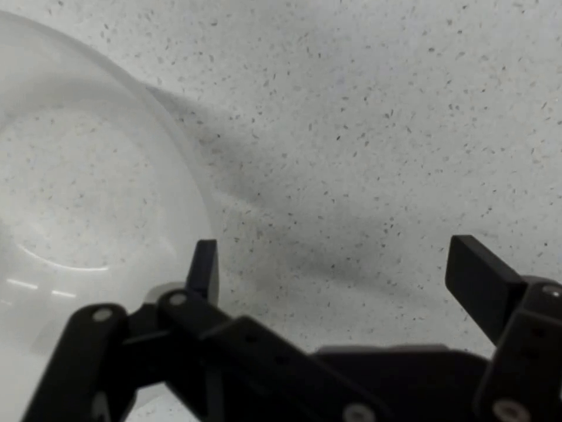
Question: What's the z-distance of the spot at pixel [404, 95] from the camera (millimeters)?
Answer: The distance from the camera to the spot at pixel [404, 95] is 247 millimeters.

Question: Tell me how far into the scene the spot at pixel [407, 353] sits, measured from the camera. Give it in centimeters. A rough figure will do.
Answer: Looking through the camera, the spot at pixel [407, 353] is about 9 centimeters away.

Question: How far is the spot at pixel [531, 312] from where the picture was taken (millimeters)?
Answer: The spot at pixel [531, 312] appears at a camera distance of 102 millimeters.

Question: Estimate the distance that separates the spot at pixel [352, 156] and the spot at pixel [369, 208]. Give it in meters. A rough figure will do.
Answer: The straight-line distance between the spot at pixel [352, 156] and the spot at pixel [369, 208] is 0.04 meters.

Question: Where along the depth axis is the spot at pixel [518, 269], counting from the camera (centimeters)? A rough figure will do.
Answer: Looking through the camera, the spot at pixel [518, 269] is about 29 centimeters away.

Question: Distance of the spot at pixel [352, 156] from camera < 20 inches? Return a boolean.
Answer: true

